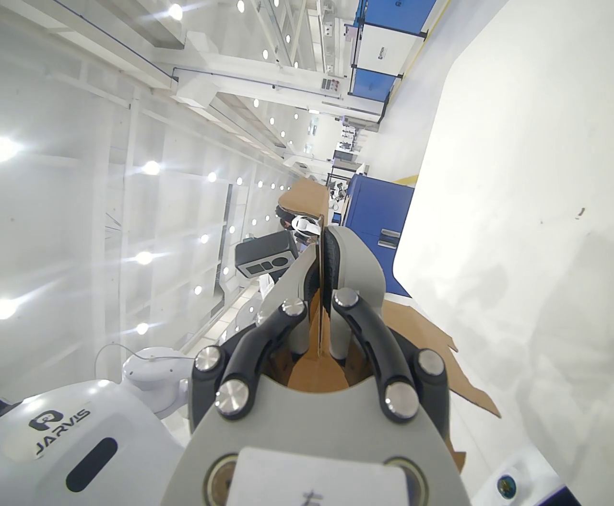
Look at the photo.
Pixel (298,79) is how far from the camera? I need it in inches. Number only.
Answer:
154
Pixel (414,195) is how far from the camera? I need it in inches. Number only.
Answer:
25
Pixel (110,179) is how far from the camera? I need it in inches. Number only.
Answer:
117
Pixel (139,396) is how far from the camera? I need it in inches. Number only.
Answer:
16
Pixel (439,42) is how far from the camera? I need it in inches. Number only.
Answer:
113
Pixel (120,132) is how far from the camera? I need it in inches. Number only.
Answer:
117
